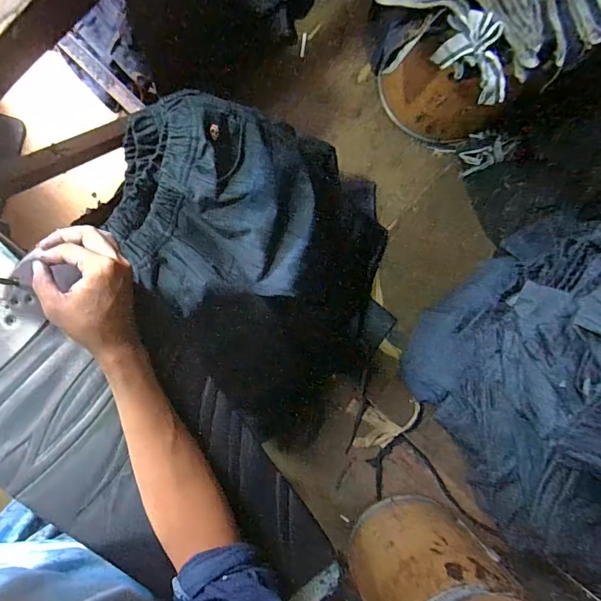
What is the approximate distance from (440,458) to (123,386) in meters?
1.155

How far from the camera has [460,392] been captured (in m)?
1.078

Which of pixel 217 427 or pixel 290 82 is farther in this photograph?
pixel 290 82

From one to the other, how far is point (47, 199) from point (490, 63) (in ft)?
3.640

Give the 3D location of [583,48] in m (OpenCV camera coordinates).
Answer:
(0.484, -0.435, 0.859)

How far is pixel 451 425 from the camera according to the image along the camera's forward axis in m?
1.123

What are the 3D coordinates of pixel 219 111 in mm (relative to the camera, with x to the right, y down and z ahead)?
(-130, -282, 650)

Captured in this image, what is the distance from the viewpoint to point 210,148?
2.130ft

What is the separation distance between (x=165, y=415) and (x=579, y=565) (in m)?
1.187

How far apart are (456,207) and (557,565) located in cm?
99.4

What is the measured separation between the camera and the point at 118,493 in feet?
1.324

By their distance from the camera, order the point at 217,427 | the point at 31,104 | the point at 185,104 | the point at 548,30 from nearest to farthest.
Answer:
the point at 217,427
the point at 185,104
the point at 548,30
the point at 31,104

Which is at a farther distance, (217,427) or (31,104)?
(31,104)

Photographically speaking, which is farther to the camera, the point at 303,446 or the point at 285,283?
the point at 303,446

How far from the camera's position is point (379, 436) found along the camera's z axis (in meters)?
1.269

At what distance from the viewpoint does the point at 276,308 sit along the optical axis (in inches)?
48.92

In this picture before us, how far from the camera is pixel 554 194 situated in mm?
1239

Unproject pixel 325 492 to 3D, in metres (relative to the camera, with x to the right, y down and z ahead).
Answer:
(0.069, 0.598, 1.262)

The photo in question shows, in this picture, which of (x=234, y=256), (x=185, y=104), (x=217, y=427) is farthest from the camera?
(x=234, y=256)

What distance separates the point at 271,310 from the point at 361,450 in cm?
50.9

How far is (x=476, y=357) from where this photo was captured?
3.436 ft

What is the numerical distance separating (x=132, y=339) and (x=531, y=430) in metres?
0.871

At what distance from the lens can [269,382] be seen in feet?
4.067
